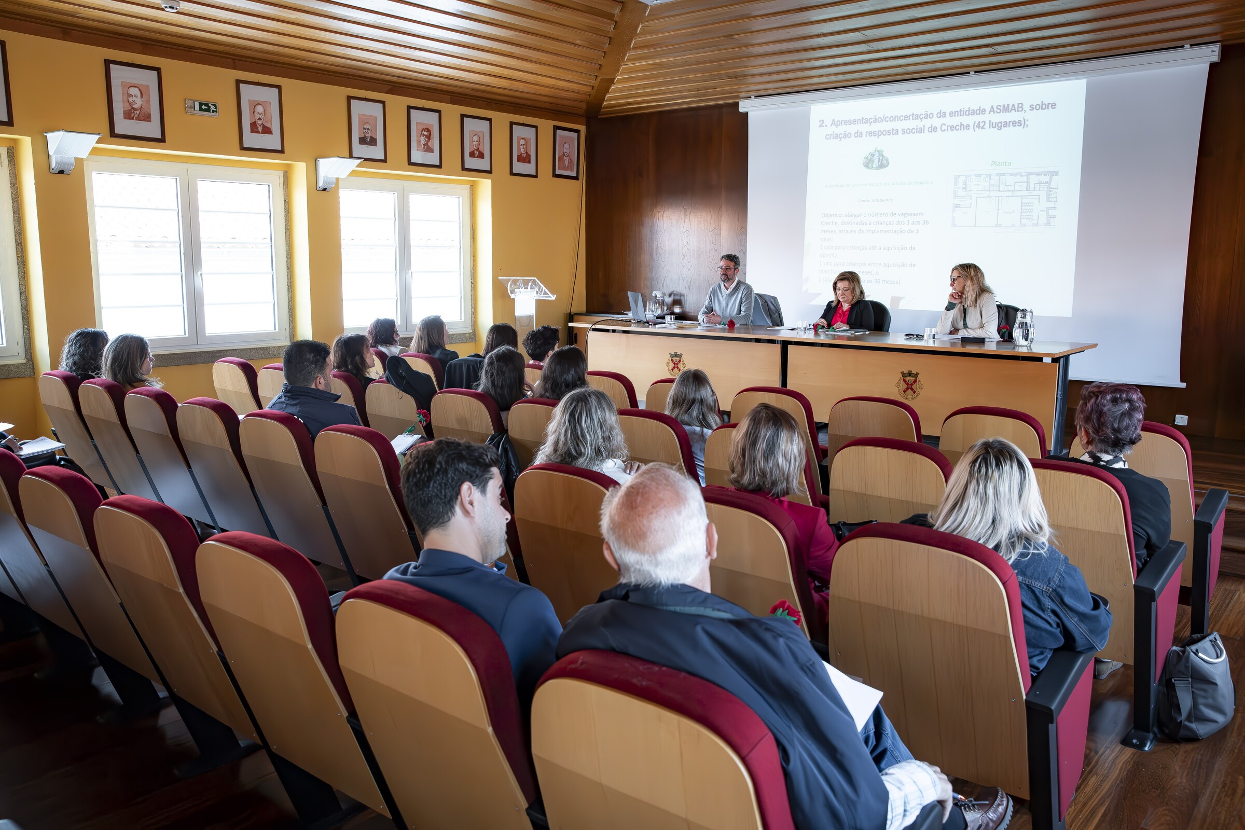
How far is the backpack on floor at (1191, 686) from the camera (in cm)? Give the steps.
Edge pixels: (1196, 634), (1196, 739)
Physical size ≈ 32.0 cm
Apparent size = 739 − 634 = 105 px
Focal length ≈ 870 px
Depth = focal length × physical size ÷ apparent size = 870 × 32.0 ÷ 105 = 265.1 cm
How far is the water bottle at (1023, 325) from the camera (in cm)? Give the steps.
Edge pixels: (1022, 308), (1024, 346)
Physical size ≈ 26.2 cm
Apparent size = √((1024 − 1022)² + (346 − 308)²) = 38 px
Depth = focal length × physical size ÷ apparent size = 870 × 26.2 ÷ 38 = 599.8 cm
